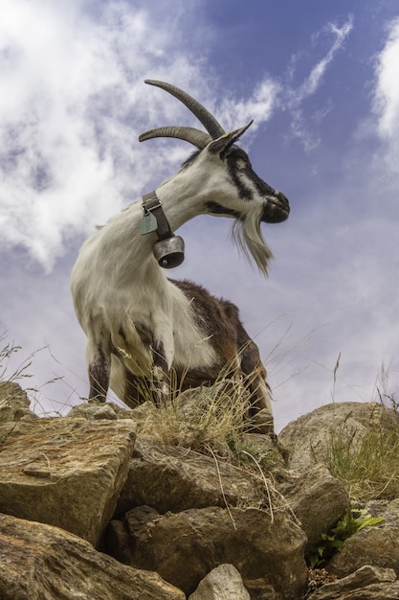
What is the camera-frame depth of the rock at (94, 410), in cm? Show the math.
Edges: (67, 414), (117, 416)
Physical span across the line of sight ≈ 31.9 cm
Apparent span = √((117 - 67)² + (416 - 414)²) = 50 px
Focal length ≈ 830 px
Distance = focal length · physical span / apparent span = 830 · 31.9 / 50 = 529.5 cm
